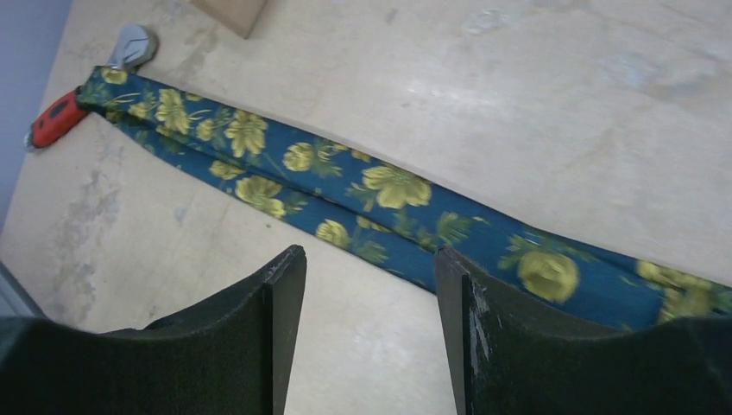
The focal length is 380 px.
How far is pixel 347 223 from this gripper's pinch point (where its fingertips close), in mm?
82

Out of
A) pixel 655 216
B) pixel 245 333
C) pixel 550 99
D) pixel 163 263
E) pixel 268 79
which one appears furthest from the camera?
pixel 163 263

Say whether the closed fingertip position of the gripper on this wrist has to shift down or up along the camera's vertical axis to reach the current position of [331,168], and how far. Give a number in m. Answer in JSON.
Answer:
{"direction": "up", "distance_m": 0.043}

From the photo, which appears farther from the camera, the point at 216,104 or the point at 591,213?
the point at 216,104

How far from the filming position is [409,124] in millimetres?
227

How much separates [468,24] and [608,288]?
0.524 feet

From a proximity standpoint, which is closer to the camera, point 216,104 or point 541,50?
point 541,50

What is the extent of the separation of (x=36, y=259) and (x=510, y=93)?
539mm

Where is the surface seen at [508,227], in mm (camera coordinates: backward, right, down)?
(-186, 67, 7)

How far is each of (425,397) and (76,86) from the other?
511mm

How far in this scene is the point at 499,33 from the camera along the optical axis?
0.207 metres

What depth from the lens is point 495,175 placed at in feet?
0.655

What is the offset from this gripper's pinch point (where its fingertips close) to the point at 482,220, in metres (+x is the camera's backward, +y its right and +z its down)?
(-0.041, 0.057, -0.012)

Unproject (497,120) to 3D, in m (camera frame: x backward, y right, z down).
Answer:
(-0.203, 0.067, -0.050)

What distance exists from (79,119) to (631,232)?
20.81 inches

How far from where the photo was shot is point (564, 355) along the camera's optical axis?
0.049 m

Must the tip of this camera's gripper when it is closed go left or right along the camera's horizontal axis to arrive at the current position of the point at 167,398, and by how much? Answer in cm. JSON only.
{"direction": "left", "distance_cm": 2.9}

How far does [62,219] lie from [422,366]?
43.9 centimetres

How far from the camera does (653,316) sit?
0.157 meters

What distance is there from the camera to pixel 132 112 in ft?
1.098

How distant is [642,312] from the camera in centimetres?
15.9

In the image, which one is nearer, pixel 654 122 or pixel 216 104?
pixel 654 122

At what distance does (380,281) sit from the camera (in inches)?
8.85

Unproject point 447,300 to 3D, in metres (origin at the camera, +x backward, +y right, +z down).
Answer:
(-0.125, 0.025, 0.029)

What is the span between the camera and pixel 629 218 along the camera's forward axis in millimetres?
169

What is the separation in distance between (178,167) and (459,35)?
9.76 inches

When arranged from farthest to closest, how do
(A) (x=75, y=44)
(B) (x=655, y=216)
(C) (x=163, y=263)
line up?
1. (A) (x=75, y=44)
2. (C) (x=163, y=263)
3. (B) (x=655, y=216)
